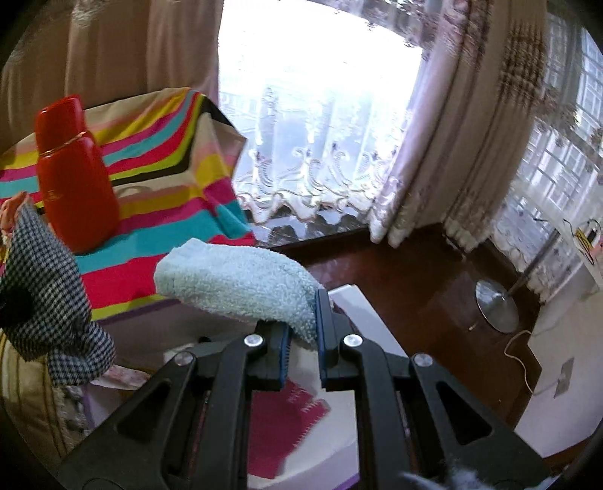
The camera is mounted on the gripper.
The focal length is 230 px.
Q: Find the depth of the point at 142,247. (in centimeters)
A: around 27.7 cm
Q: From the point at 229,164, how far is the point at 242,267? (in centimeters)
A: around 36.8 cm
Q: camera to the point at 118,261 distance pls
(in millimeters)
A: around 248 mm
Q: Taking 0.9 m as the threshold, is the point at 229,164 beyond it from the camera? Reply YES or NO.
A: NO
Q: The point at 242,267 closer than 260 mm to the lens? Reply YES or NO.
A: YES
